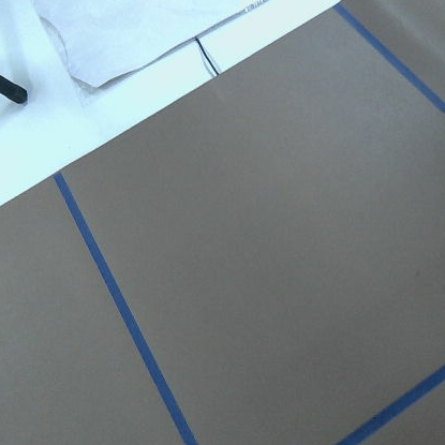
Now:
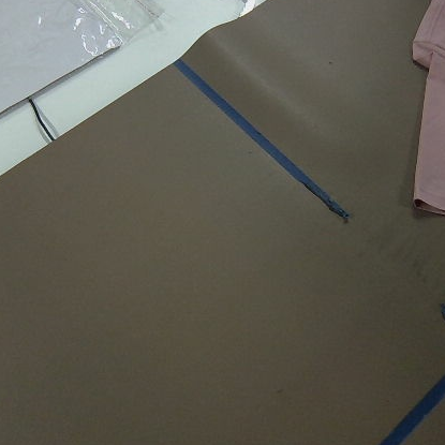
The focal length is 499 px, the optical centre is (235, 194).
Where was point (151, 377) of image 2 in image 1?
[313, 252]
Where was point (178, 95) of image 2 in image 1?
[337, 35]
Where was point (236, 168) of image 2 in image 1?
[386, 98]
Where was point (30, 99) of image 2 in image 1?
[197, 38]
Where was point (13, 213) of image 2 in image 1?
[202, 122]
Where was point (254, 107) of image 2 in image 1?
[404, 48]
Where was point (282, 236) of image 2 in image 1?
[425, 155]
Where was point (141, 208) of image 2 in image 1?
[304, 125]
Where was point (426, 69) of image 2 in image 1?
out of view
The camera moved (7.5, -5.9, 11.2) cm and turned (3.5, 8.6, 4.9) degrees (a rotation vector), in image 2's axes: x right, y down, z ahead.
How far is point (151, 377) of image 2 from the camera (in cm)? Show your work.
In image 1: (313, 252)
Lens distortion: small
With the camera's turn undone = (313, 252) rotated by (-3.5, -8.6, -4.9) degrees = (244, 279)
Shift in y = 279 - 377 = -98 px
Pixels from centre = 279 - 194 = 85 px
Depth = (focal length × move down - pixels from centre × move ahead) / shift = (499 × (-5.9) - 85 × 11.2) / (-98) = (-2944.1 - 952) / (-98) = -3896.1 / (-98) = 39.8 cm
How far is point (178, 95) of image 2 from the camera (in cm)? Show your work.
In image 1: (337, 35)
Lens distortion: small
With the camera's turn undone = (337, 35) rotated by (-3.5, -8.6, -4.9) degrees = (248, 66)
Shift in x = 248 - 178 = 70 px
Pixels from centre = 248 - 235 = 13 px
Depth = (focal length × move right - pixels from centre × move ahead) / shift = (499 × 7.5 - 13 × 11.2) / 70 = (3742.5 - 145.6) / 70 = 3596.9 / 70 = 51.4 cm
